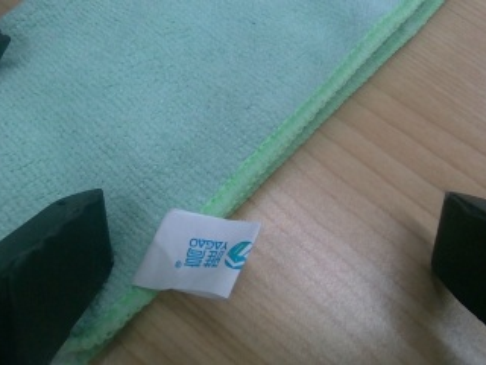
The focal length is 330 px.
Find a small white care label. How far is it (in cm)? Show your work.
Position in the image: (198, 253)
Opposite edges: (149, 246), (245, 262)
Apparent size = √((245 - 149)² + (262 - 246)²) = 97 px
True size ≈ 2.7 cm
Depth = focal length × true size / apparent size = 330 × 2.7 / 97 = 9.2 cm
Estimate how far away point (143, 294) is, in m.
0.089
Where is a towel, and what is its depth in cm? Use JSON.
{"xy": [151, 101], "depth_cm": 10.4}
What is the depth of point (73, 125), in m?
0.101
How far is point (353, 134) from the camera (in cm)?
11.4
